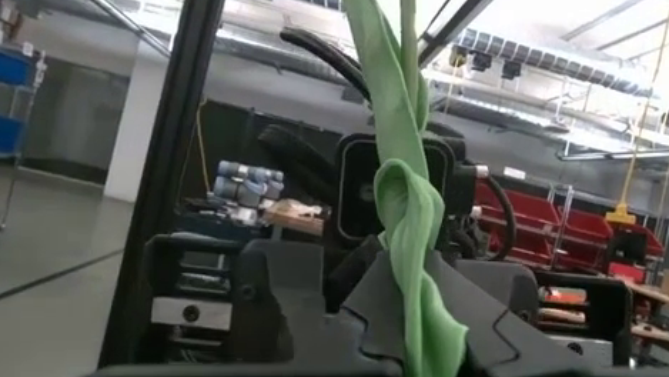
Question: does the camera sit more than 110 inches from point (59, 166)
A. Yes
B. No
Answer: A. Yes

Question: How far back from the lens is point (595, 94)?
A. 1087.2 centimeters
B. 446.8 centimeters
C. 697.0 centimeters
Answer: B. 446.8 centimeters

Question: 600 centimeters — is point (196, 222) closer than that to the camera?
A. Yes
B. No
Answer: A. Yes

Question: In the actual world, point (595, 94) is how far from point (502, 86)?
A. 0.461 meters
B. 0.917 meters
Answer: B. 0.917 meters

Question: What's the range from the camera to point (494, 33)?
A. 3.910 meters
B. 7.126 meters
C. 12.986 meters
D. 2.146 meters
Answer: A. 3.910 meters

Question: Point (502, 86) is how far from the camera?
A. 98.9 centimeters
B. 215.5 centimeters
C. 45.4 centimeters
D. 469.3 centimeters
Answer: D. 469.3 centimeters

